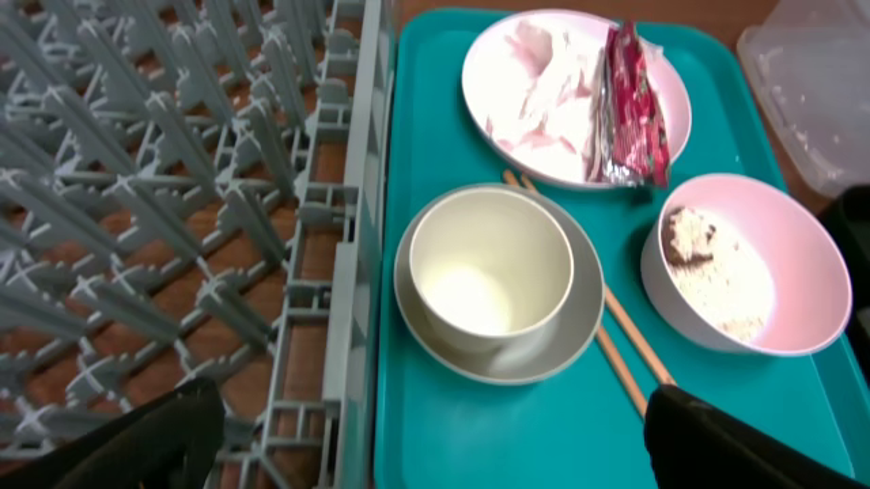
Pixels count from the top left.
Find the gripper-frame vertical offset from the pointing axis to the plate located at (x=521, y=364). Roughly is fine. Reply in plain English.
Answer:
For the arm to point straight at the plate located at (x=521, y=364), its up/down shift in the gripper's frame is 85 mm down.
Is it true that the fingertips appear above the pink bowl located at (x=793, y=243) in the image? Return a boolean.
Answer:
False.
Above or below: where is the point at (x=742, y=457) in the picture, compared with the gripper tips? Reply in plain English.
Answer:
In the picture, the point at (x=742, y=457) is below the gripper tips.
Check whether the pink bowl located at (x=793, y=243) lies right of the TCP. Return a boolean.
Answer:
True
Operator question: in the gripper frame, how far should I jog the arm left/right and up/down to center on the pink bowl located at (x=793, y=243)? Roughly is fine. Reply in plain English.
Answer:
The alignment correction needed for the pink bowl located at (x=793, y=243) in the gripper frame is 237 mm right and 54 mm down.
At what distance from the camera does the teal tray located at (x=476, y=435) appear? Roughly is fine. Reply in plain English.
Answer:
About 255 mm.
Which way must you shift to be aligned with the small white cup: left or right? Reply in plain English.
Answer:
Right, I think.
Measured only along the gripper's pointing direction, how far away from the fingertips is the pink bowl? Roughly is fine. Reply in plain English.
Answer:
191 mm from the fingertips.
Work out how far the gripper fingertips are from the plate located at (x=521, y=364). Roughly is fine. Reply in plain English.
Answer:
The gap is 146 mm.
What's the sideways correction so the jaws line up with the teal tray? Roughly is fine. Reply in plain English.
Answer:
Maybe 24 mm right.
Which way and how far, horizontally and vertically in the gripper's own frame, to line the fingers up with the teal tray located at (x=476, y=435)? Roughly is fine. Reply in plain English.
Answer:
Move the gripper 24 mm right and 138 mm down.
